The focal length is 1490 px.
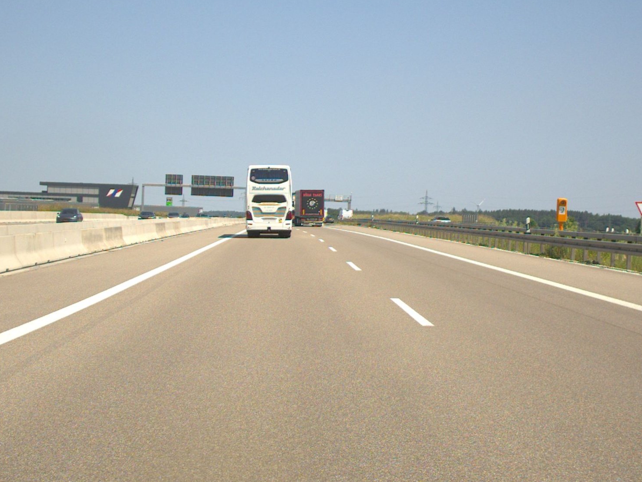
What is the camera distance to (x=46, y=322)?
19.7 meters

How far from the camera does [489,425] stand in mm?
10660

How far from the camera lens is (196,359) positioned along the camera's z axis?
15130mm

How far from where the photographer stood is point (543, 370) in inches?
566

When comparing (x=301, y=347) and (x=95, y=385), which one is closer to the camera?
(x=95, y=385)

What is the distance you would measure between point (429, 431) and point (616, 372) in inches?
178

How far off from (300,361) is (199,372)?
4.97ft

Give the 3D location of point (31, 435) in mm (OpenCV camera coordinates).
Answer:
(-1949, 1298, 10020)

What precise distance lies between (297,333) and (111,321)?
3002 millimetres

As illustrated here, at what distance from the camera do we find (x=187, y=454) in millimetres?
9317

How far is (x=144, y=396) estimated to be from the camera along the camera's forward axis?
12.1 meters

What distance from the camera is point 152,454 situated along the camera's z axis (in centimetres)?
931

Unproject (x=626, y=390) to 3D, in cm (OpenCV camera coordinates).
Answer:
(262, 128, 1284)

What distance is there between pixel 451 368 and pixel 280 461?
17.7 ft

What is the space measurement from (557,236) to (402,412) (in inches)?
1658

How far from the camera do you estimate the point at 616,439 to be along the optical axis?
10.1 meters

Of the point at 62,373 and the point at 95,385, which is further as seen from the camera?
the point at 62,373

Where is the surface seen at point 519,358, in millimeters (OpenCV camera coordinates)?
(2047, 1205, 15436)

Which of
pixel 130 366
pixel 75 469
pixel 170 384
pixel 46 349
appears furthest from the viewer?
pixel 46 349

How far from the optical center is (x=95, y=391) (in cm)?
1246

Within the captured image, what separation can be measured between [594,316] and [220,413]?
12.0 metres

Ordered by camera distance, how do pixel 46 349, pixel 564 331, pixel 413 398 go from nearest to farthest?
pixel 413 398 < pixel 46 349 < pixel 564 331

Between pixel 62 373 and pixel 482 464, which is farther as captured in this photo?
pixel 62 373
